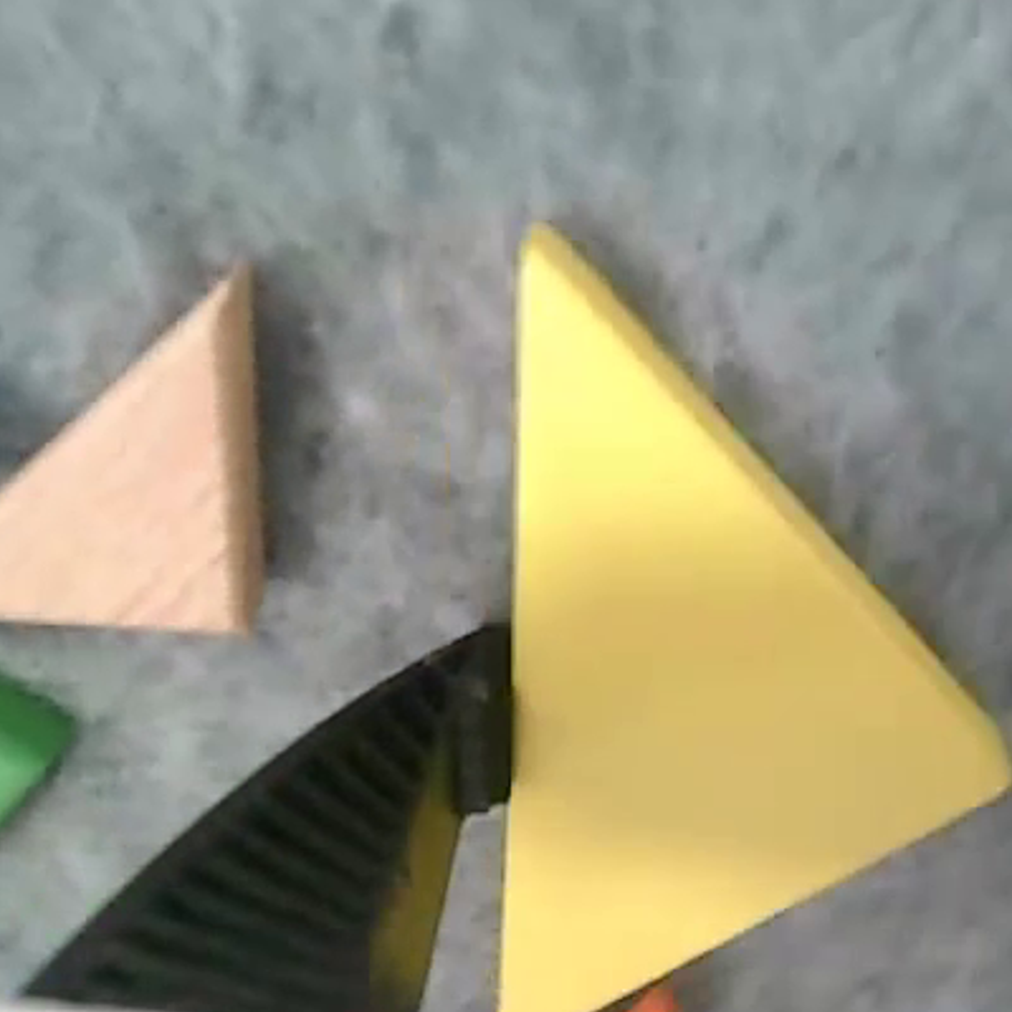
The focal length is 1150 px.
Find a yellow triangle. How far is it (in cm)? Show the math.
Location: (737, 729)
Opposite edges: (515, 639), (930, 651)
Size in the image = √((930 − 515)² + (651 − 639)²) = 415 px
Real size ≈ 3.8 cm
Distance = focal length × real size ÷ size in the image = 1150 × 3.8 ÷ 415 = 10.5 cm
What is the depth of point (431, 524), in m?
0.11
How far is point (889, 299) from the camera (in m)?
0.10
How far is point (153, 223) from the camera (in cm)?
9.8
